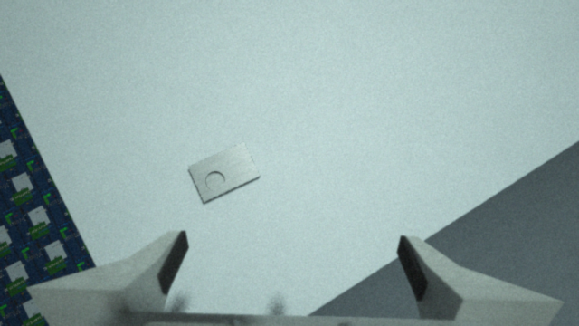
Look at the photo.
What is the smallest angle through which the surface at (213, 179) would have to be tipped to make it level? approximately 1°
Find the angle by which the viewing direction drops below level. approximately 82°
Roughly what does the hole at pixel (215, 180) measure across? approximately 24 mm
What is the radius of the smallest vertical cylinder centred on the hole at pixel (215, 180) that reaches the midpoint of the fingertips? approximately 87 mm
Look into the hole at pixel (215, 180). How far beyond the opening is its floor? approximately 5 mm
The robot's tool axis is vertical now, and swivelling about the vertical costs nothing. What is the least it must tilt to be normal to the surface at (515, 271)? approximately 90°
